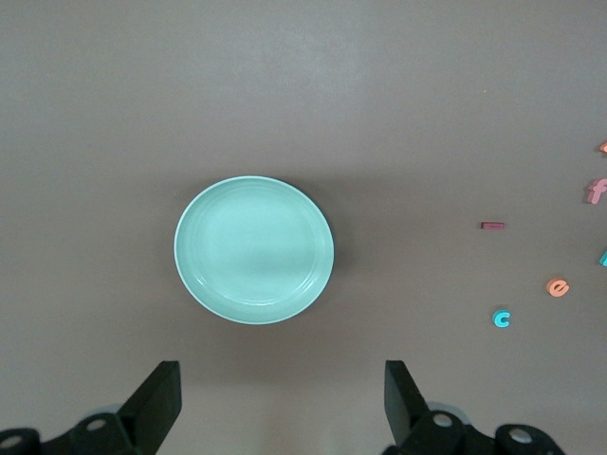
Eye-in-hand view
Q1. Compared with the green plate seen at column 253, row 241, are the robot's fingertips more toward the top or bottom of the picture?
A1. bottom

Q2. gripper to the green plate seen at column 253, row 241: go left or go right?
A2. left

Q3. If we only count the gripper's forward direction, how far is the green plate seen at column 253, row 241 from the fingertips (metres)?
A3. 0.313m

